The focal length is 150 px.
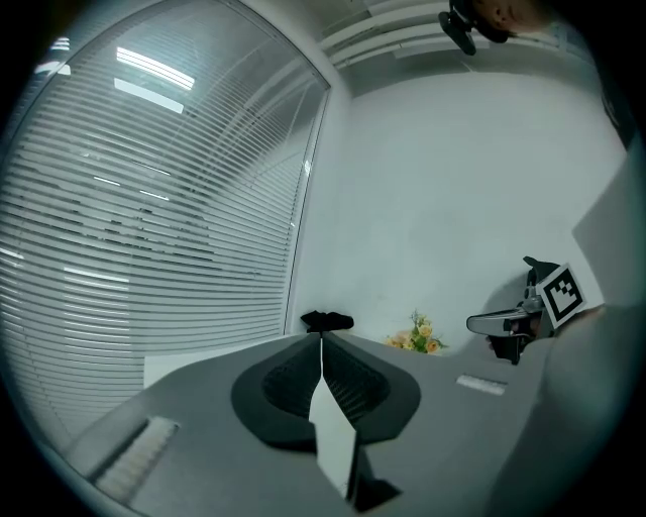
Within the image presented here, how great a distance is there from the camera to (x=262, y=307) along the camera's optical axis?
1.786 ft

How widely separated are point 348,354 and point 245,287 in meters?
0.500

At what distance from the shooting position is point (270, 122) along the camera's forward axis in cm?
49.0

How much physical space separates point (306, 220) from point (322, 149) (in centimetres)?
44.1

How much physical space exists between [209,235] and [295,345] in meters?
0.448

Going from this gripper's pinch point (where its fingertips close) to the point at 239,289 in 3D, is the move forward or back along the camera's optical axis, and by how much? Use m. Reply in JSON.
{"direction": "forward", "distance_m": 0.361}

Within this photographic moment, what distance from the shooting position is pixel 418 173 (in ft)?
2.173

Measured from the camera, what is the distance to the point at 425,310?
56.7 cm

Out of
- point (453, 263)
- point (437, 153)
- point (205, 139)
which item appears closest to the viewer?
point (205, 139)

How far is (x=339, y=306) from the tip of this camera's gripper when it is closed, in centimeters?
74.4

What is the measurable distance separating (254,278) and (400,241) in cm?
65.3

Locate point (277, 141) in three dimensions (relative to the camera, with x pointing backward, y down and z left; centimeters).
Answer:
(-53.5, -48.7, 19.2)

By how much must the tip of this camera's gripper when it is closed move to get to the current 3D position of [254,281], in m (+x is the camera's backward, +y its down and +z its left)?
(-0.406, 0.031, 0.252)

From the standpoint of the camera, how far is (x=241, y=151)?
1.401ft

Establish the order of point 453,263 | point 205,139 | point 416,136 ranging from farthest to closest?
point 416,136
point 453,263
point 205,139

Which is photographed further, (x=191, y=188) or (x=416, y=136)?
(x=416, y=136)

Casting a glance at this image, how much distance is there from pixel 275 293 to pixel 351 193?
0.719 meters

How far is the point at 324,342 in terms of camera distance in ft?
0.334

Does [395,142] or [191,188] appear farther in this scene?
[395,142]

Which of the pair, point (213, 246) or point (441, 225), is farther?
point (441, 225)

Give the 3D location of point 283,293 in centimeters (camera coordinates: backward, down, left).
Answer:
(-62.0, 15.0, 16.7)

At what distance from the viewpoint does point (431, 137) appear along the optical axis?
0.626m

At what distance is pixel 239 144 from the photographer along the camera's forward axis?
0.416 meters

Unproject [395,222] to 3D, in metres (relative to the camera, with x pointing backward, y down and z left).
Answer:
(-0.709, -0.176, -0.360)

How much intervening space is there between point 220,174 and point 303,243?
41.4cm

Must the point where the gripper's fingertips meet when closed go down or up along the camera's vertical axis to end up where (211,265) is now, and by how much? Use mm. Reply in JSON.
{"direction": "up", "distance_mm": 32}

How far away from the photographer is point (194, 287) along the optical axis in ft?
1.162
